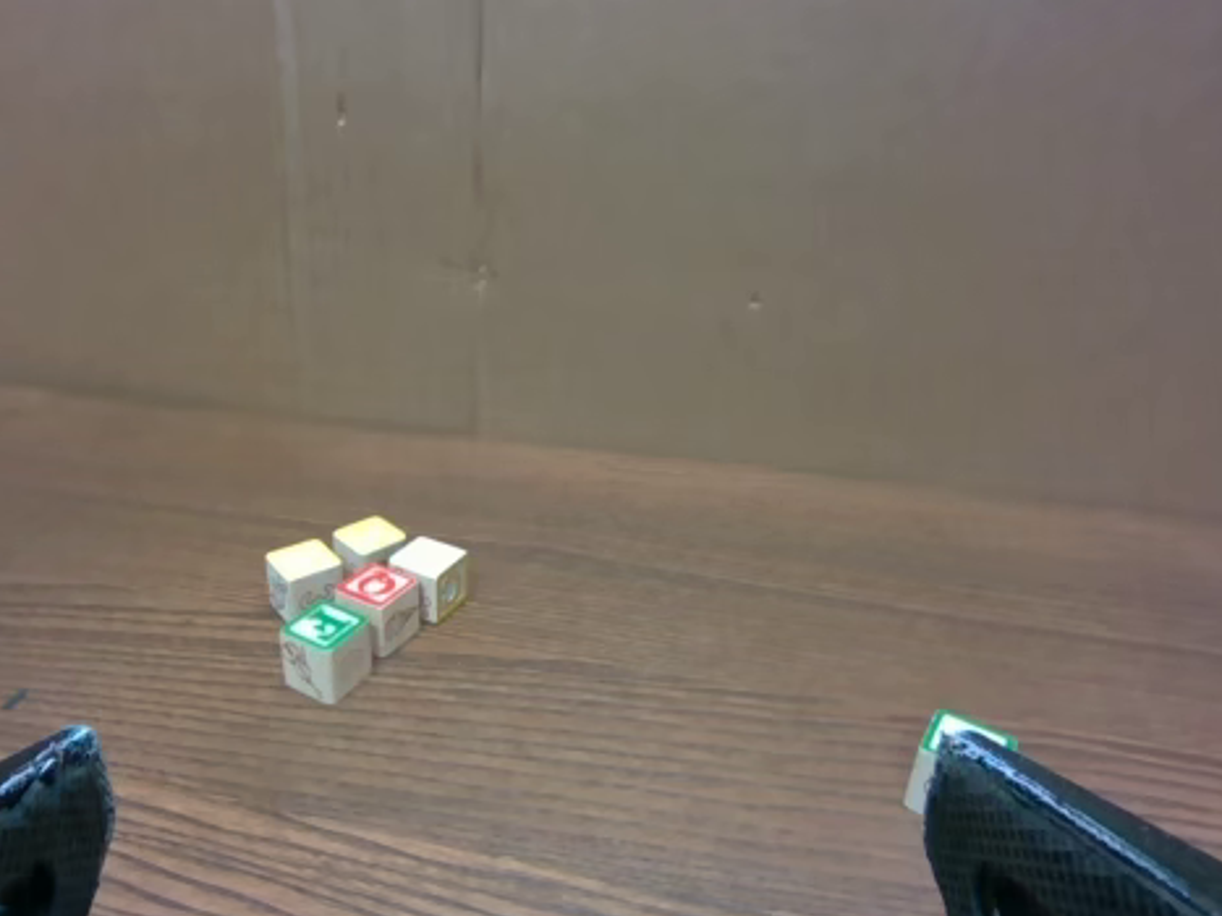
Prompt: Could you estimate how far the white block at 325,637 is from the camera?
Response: I'd estimate 37.4 cm.

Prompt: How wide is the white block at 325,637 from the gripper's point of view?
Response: Approximately 3.8 cm.

